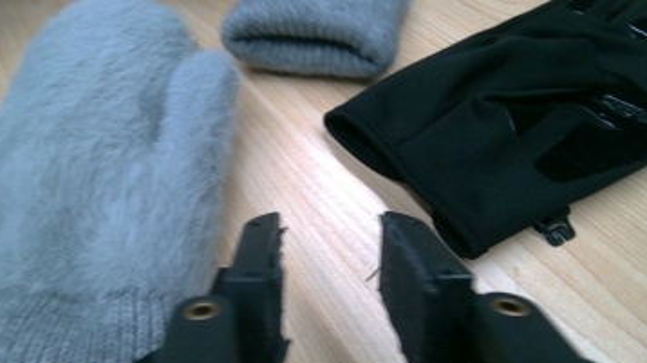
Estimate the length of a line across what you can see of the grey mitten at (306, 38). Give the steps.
Physical size ≈ 8.6 cm
Edge pixels: (223, 38), (398, 38)
Size in the image = 398 − 223 = 175 px
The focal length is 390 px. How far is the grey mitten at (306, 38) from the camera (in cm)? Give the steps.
Depth = focal length × physical size ÷ size in the image = 390 × 8.6 ÷ 175 = 19.2 cm
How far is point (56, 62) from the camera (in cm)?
13.9
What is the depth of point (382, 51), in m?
0.185
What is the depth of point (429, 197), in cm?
14.7
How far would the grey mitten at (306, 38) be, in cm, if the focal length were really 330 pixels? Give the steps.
Depth = focal length × physical size ÷ size in the image = 330 × 8.6 ÷ 175 = 16.2 cm
